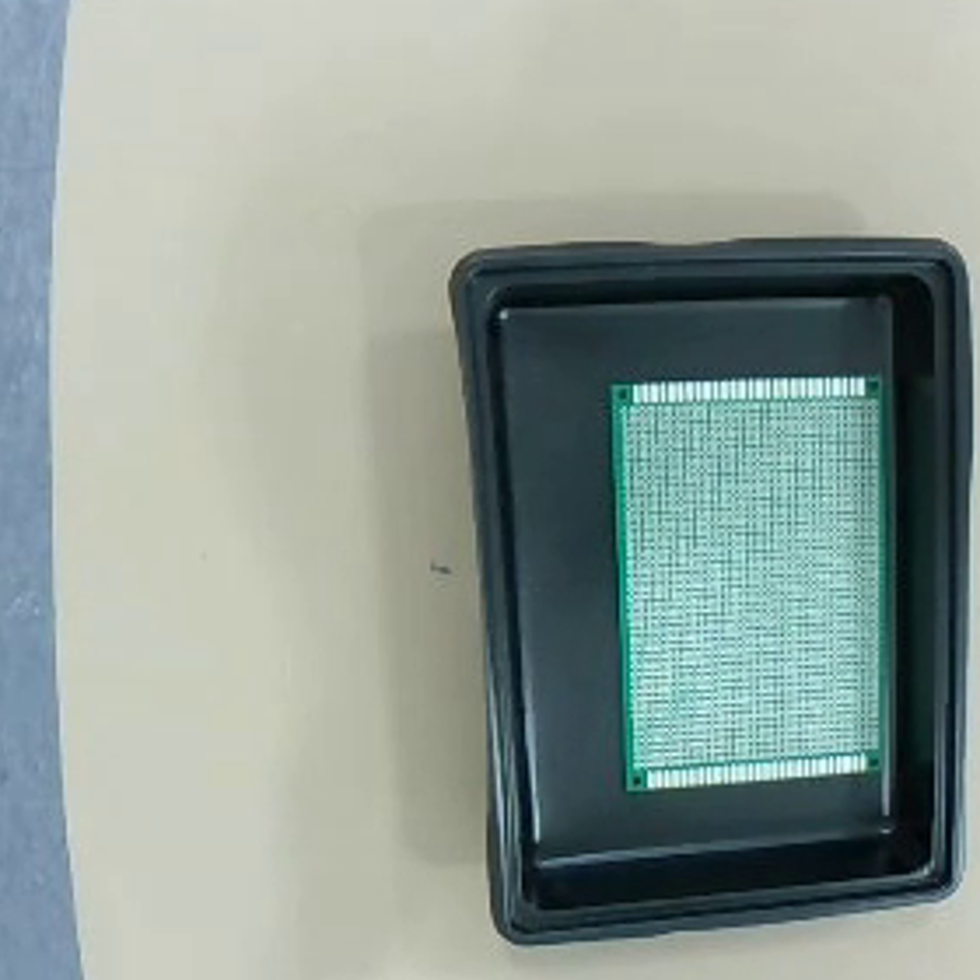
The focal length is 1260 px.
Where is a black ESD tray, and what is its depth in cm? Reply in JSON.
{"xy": [593, 859], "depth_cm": 37.5}
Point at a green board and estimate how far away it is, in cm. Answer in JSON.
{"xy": [747, 481], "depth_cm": 35.3}
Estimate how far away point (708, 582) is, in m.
0.36
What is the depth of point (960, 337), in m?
0.32
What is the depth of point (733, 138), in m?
0.33
